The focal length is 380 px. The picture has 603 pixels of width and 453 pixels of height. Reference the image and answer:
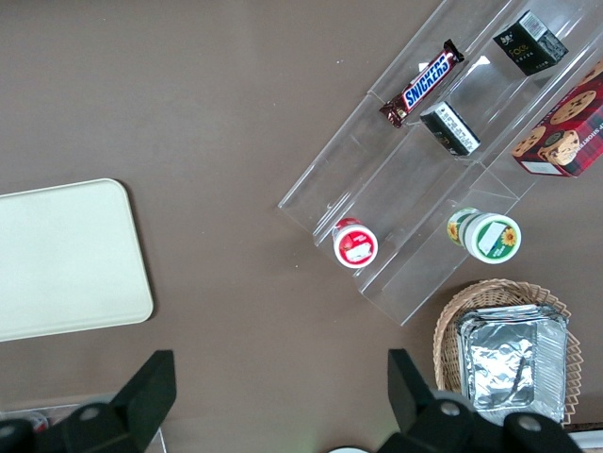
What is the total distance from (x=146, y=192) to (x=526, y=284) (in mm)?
632

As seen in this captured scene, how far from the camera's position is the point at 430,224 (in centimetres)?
60.6

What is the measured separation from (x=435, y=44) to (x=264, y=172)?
323 millimetres

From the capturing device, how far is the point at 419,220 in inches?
24.01

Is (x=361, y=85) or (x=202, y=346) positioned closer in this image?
(x=361, y=85)

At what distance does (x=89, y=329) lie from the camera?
669 millimetres

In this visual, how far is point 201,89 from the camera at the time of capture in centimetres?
58.5

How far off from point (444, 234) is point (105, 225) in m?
0.555

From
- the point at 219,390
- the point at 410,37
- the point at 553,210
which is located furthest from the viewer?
the point at 219,390

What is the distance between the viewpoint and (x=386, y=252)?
59.9 cm

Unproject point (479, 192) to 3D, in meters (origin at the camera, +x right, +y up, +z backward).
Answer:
(0.259, 0.046, -0.565)

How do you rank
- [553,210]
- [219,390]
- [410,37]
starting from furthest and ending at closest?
[219,390] → [553,210] → [410,37]

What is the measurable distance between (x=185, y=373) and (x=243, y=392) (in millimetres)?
111

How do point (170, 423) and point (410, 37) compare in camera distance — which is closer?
point (410, 37)

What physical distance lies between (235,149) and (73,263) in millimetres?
343

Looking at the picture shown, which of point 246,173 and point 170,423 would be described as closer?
point 246,173

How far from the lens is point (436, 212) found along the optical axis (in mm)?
608

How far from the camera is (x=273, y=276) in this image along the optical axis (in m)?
0.641

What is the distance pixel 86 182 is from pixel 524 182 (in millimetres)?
696

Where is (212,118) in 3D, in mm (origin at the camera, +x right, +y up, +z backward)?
(-150, 167, -594)

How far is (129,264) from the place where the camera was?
64.1 centimetres

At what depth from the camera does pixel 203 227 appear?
0.629m

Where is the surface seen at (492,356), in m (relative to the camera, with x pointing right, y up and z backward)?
(0.289, -0.207, -0.588)
